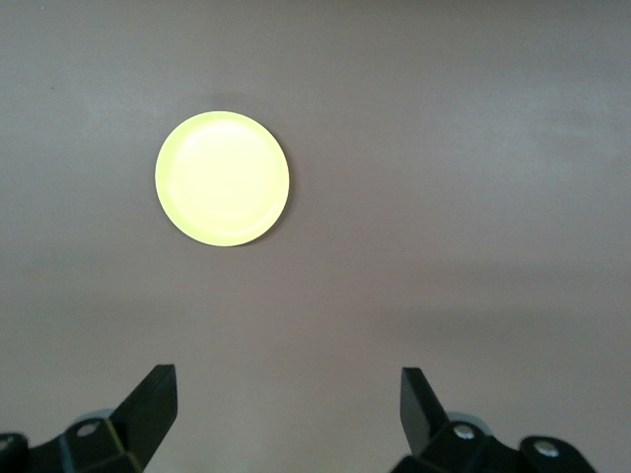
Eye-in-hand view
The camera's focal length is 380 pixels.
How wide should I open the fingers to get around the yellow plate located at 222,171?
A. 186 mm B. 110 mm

A. 186 mm

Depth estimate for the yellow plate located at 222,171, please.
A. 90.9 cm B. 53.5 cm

B. 53.5 cm

